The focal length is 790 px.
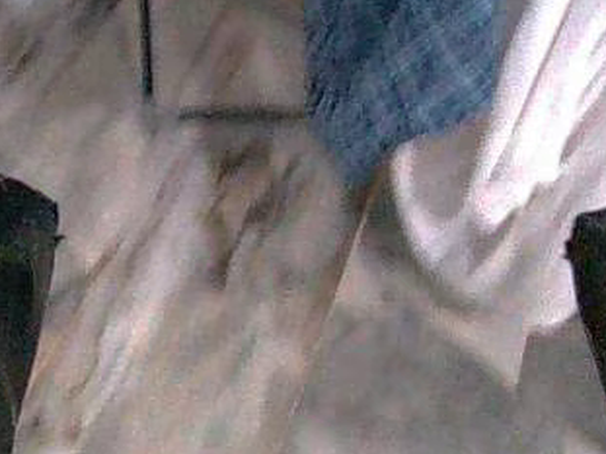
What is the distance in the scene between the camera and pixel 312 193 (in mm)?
1176

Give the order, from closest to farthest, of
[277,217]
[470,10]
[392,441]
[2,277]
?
[2,277] → [470,10] → [392,441] → [277,217]

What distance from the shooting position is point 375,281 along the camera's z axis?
3.495ft

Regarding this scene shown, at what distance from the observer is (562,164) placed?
2.409 feet

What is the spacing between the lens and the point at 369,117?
0.739 meters

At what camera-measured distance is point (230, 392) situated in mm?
923

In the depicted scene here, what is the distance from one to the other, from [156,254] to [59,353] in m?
0.194

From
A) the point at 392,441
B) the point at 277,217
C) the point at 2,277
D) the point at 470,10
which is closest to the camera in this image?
the point at 2,277

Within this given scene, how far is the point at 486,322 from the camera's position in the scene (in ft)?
3.388

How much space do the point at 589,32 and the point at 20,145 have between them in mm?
873

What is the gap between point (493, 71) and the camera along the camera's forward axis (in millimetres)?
646

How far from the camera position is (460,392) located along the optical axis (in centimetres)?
95.5

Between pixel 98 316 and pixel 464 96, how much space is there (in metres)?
0.548

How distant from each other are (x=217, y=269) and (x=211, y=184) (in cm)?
16.9

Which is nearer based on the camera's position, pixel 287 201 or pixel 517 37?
pixel 517 37

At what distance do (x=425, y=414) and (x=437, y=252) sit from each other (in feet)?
0.618

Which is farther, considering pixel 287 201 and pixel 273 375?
pixel 287 201

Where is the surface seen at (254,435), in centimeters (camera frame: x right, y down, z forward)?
(-5.5, 23.1, 88.9)

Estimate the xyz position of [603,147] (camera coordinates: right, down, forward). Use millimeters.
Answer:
(257, -69, 701)

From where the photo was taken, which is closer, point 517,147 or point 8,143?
point 517,147

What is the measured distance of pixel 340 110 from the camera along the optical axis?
74.8cm

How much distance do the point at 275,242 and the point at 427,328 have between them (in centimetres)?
23.5

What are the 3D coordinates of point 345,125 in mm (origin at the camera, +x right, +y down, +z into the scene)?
(39, -95, 748)
